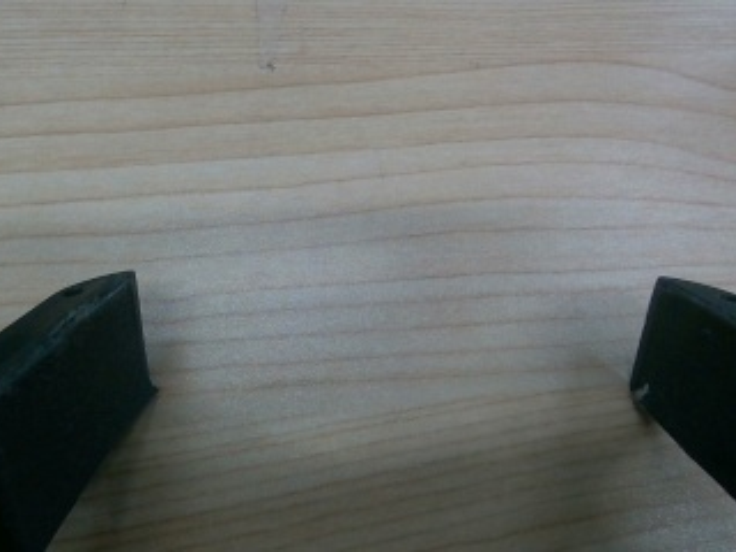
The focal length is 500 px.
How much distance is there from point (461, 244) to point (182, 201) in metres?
0.062

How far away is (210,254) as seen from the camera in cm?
10.3

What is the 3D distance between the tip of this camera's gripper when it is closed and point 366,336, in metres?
0.017

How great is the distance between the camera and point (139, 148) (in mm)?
114

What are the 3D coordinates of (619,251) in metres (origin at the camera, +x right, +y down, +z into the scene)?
(0.054, -0.005, 0.110)

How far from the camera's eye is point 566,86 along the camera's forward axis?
0.130 meters

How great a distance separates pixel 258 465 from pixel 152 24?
0.386 ft

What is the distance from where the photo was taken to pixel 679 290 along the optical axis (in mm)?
79

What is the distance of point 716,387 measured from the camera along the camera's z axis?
7.4cm

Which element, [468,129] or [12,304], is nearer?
[12,304]

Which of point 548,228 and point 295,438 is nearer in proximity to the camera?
point 295,438

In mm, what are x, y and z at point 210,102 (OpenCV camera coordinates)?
(-39, -43, 121)

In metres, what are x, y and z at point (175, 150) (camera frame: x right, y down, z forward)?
(-0.045, -0.029, 0.114)

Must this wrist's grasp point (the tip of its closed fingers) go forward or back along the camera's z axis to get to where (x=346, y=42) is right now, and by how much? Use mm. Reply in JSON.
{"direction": "forward", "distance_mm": 19}

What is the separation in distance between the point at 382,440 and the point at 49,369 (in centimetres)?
5.5

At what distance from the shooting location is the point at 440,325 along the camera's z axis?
100 mm

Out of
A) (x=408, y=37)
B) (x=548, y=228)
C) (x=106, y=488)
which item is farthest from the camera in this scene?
(x=408, y=37)

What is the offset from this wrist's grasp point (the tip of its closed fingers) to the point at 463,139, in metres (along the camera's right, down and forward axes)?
(0.018, -0.039, 0.007)

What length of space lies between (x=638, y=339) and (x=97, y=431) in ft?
0.322

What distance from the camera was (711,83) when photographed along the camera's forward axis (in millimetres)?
133

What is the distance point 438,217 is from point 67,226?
0.081 meters

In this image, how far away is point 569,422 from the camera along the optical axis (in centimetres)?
9.4

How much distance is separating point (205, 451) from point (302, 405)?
0.019m

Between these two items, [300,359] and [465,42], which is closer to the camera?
[300,359]

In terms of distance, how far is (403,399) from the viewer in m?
0.093

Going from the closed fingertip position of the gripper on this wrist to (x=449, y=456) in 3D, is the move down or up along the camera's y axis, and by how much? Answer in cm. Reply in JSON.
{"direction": "down", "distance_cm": 2.6}

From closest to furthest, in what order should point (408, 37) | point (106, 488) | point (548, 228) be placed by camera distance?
1. point (106, 488)
2. point (548, 228)
3. point (408, 37)
